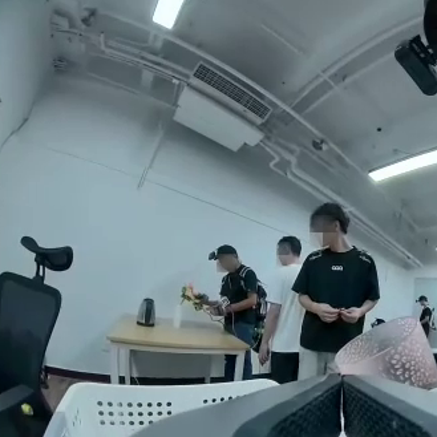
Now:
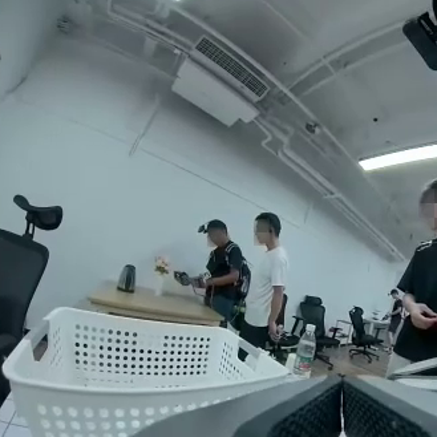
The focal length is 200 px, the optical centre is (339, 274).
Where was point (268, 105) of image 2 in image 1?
[272, 126]
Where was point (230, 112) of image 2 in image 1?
[234, 136]
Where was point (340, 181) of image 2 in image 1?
[351, 194]
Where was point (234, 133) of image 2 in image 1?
[240, 157]
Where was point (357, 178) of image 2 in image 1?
[368, 190]
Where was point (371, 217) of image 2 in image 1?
[383, 227]
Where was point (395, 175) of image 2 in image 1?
[404, 183]
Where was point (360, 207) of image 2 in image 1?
[372, 218]
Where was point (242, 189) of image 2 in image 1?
[254, 212]
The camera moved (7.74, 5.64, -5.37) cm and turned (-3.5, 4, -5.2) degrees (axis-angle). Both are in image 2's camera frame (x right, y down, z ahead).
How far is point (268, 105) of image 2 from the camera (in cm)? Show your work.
In image 1: (272, 126)
Lens distortion: too large to triangulate
Estimated depth ≈ 192.5 cm
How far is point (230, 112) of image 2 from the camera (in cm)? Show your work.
In image 1: (234, 136)
Lens distortion: too large to triangulate
Estimated depth ≈ 173.6 cm
